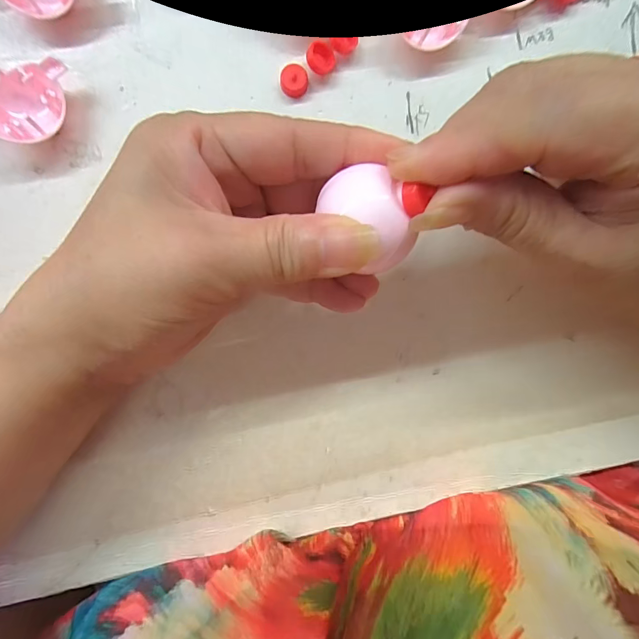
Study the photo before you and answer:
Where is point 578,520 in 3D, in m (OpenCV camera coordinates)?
(0.115, 0.089, 0.170)

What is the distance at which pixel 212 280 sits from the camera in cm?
10.6

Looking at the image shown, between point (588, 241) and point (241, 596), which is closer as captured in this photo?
point (588, 241)

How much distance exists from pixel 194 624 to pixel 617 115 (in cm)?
21.2

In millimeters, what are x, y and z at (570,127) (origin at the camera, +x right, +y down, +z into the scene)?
(59, -45, 90)

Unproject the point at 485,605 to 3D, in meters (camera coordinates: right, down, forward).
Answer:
(0.066, 0.113, 0.152)

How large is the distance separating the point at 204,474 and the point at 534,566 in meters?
0.148

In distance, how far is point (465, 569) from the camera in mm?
164

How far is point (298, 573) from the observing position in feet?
0.519

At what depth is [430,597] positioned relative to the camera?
16.0 cm

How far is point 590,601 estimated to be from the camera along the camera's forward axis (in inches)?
5.48

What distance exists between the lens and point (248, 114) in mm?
115

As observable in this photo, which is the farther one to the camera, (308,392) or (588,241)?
(308,392)

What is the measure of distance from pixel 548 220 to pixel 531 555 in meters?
0.133

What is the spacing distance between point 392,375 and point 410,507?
0.235 ft

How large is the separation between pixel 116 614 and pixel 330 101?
0.800 ft

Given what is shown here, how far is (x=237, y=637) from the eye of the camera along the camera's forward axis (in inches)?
5.93

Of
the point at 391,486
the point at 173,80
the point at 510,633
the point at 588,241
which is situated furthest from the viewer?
the point at 391,486

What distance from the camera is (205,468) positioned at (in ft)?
0.618

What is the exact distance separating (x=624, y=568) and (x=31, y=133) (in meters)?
0.297

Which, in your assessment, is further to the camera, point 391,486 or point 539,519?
point 391,486

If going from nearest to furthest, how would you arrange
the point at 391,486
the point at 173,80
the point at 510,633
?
the point at 510,633
the point at 173,80
the point at 391,486

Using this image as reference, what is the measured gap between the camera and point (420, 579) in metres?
0.164
